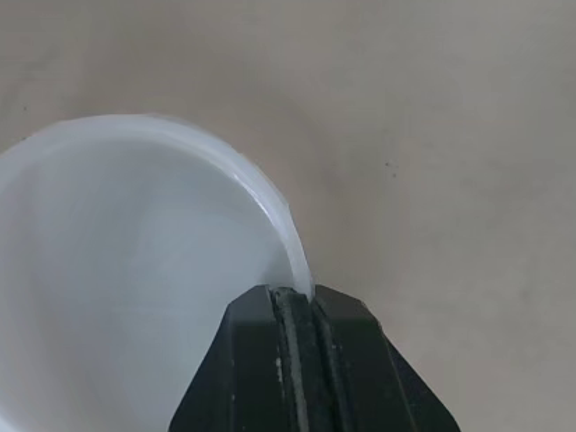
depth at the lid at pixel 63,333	4.0 inches
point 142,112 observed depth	3.9 inches
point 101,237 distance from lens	3.9 inches
